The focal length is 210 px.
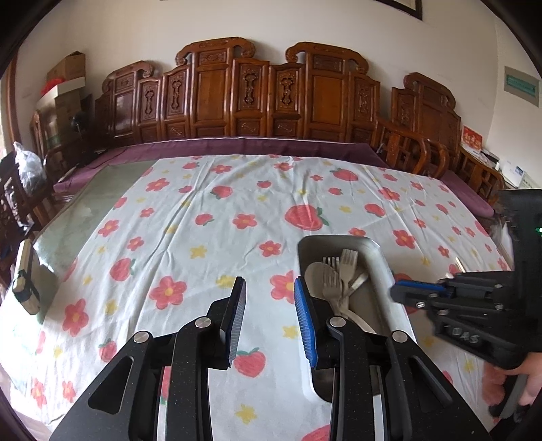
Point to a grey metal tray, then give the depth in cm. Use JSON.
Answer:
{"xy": [379, 258], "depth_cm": 25.9}

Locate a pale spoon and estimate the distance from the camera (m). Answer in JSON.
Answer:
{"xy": [315, 271], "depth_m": 0.257}

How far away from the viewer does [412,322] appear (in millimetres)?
227

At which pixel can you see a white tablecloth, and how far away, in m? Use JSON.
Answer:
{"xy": [203, 237], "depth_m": 0.343}

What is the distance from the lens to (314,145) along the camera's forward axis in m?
1.046

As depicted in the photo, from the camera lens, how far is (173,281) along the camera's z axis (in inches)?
10.77

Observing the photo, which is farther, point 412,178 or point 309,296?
point 412,178

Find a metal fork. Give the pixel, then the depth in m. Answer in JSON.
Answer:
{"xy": [330, 280], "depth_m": 0.257}

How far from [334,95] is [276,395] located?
1355 millimetres

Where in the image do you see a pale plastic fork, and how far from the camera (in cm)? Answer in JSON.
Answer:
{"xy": [349, 263], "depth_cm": 29.0}

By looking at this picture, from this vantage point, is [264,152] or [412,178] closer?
[412,178]

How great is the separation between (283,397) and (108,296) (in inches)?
11.02

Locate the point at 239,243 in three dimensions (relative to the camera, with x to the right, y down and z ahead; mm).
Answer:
(-51, 20, 337)

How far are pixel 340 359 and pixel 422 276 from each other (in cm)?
33.5

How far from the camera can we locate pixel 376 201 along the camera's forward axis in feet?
1.493

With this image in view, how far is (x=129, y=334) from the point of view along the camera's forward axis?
0.200 meters

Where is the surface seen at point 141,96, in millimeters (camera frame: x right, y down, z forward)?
(-899, -935, 1014)

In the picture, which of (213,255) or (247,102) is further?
(247,102)

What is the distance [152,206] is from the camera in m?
0.410

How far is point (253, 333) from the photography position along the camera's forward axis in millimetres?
226

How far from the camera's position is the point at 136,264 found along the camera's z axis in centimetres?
28.8

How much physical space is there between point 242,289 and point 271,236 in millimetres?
243
